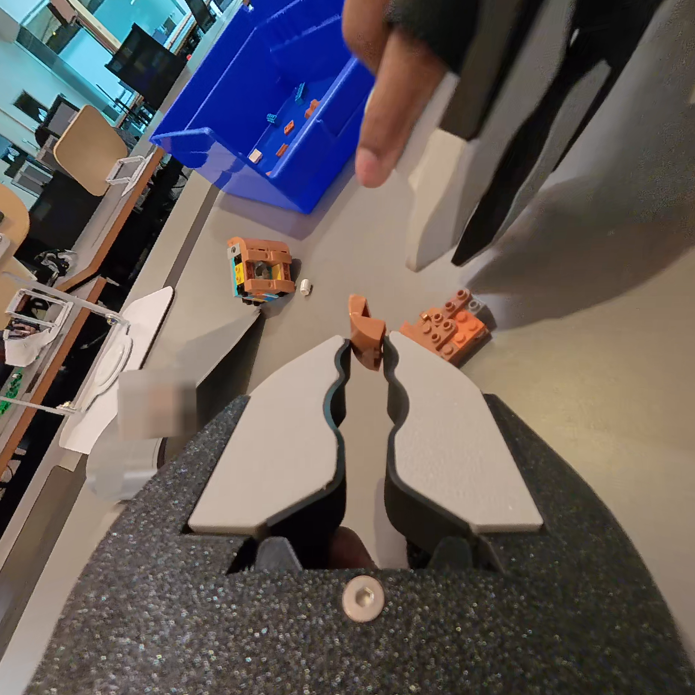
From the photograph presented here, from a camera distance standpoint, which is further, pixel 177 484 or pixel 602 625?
pixel 177 484

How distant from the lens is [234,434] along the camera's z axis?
83mm

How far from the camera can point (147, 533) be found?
0.206 ft

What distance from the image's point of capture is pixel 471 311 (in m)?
0.168

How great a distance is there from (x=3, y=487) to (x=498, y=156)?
1.974 metres

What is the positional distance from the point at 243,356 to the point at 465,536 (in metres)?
0.263

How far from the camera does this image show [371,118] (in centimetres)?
12.8

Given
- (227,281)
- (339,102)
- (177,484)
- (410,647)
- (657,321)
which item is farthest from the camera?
(227,281)

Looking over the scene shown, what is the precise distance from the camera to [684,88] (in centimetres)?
16.0

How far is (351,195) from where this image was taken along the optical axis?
30.5 cm

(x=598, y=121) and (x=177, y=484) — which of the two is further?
(x=598, y=121)

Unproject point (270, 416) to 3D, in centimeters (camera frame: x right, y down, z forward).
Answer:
(-1.9, 1.8, 8.9)

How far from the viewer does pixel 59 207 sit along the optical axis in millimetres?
2114

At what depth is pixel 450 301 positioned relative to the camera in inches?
6.83

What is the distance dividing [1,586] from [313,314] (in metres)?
0.482

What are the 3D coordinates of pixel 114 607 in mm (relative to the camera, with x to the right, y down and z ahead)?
(-35, 40, 53)

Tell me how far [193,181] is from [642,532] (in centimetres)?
77.5

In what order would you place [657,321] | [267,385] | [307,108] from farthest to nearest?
[307,108] → [657,321] → [267,385]

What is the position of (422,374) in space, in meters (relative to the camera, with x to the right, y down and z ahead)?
(0.022, 0.008, 0.101)

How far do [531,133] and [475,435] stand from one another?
131mm

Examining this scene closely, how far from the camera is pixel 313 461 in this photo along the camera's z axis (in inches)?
2.97

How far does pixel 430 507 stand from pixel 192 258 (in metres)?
0.510

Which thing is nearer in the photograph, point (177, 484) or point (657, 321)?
point (177, 484)
